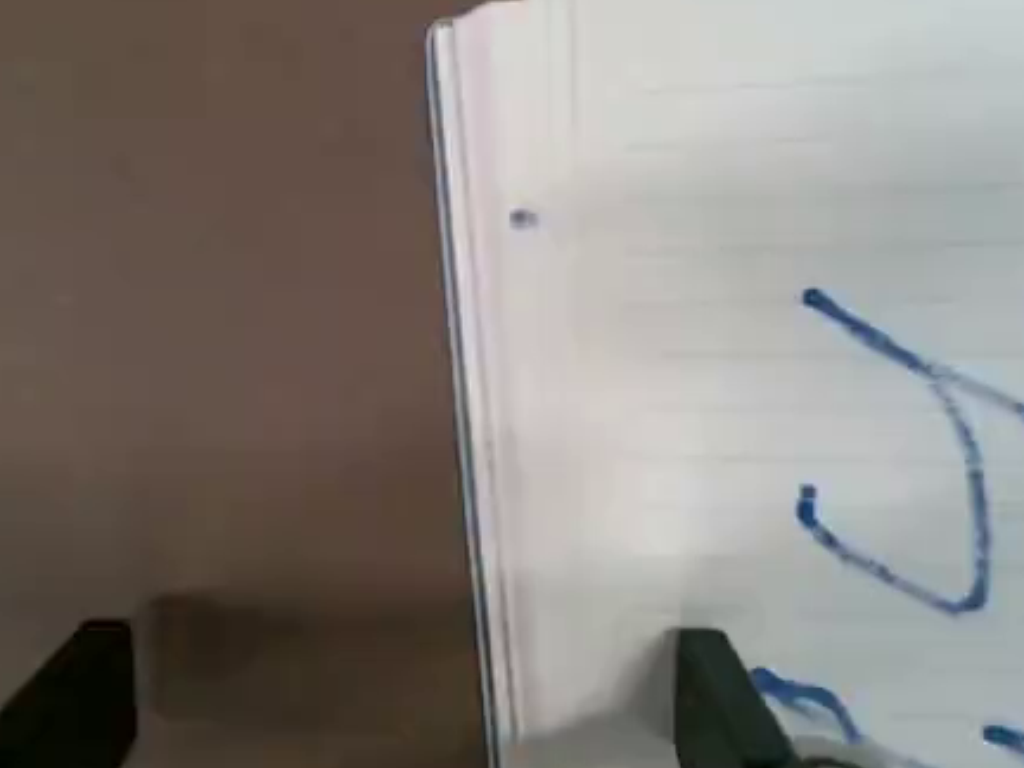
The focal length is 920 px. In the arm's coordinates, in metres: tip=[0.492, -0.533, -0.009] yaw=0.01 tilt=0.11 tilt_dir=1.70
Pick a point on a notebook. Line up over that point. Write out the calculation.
Notebook: pixel (828, 202)
Going straight down, the gripper lands at: (408, 638)
Offset right in the picture ≈ 0.065 m
Offset up in the picture ≈ 0.071 m
Picture right, in the arm's axes = (cos(yaw), sin(yaw)) = (cos(0.01), sin(0.01)) = (1.000, 0.010)
Picture up, in the arm's axes = (-sin(yaw), cos(yaw)) = (-0.010, 1.000)
Move = offset right · picture right + offset up · picture up = 0.065 · (1.000, 0.010) + 0.071 · (-0.010, 1.000) = (0.064, 0.072) m
Goal = tip + move = (0.492, -0.533) + (0.064, 0.072) = (0.556, -0.461) m
Distance to move = √(0.064² + 0.072²) = 0.096 m
Already lined up (within 0.02 m)? 0.096 ≥ 0.02, so no
